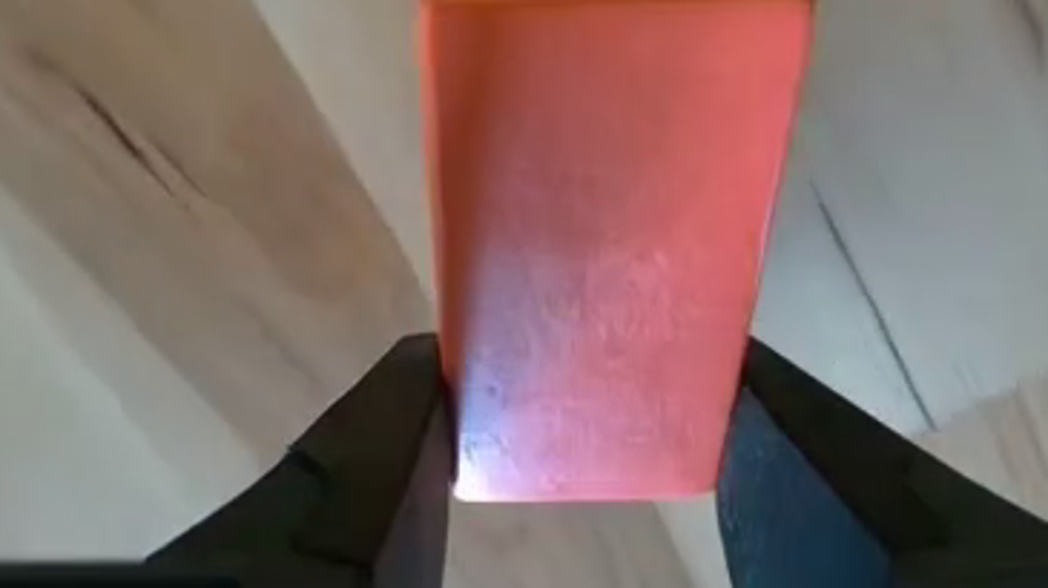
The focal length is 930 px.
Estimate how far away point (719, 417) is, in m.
0.09
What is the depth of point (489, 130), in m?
0.07
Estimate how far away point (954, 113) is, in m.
0.12
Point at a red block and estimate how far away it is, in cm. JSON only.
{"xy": [613, 30], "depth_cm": 7.1}
